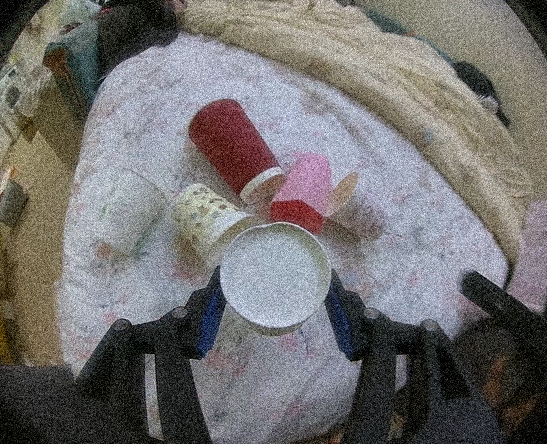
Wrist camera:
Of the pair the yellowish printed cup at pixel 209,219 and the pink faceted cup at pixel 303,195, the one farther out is the pink faceted cup.
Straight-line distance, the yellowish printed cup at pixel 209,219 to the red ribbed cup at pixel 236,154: 87 mm.
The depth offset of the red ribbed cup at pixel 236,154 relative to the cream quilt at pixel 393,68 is -240 mm.
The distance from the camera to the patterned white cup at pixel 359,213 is 227 mm.
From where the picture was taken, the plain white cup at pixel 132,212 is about 180 mm away.
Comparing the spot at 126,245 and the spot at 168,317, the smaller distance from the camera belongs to the spot at 168,317.
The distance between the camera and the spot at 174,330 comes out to 65 mm.
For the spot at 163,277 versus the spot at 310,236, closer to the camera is the spot at 310,236.
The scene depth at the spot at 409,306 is 227 mm.
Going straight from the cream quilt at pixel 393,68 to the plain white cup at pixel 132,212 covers 769 mm.
